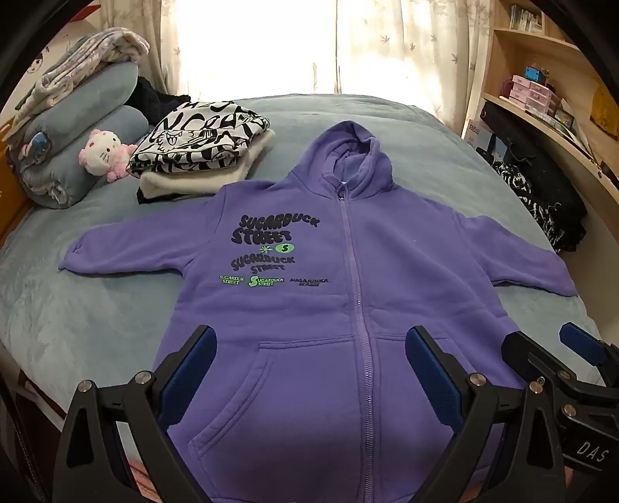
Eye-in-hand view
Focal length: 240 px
does point column 242, row 333 sit closer to the lens than the hoodie at pixel column 328, row 271 does
(yes/no)
yes

Which sits closer to the camera, point column 476, row 122 or point column 312, row 270, in this frame? Tell me briefly.
Closer: point column 312, row 270

Which has the larger distance to the camera, point column 146, row 113 or point column 383, row 305? Tell me briefly.
Point column 146, row 113, it's more distant.

which is nearer, point column 196, row 356 or point column 277, row 373
Tell me briefly.
Point column 196, row 356, it seems.

what's the real distance point column 146, row 113 to the hoodie at pixel column 328, row 271
Tell me briefly.
My estimate is 125.0 cm.

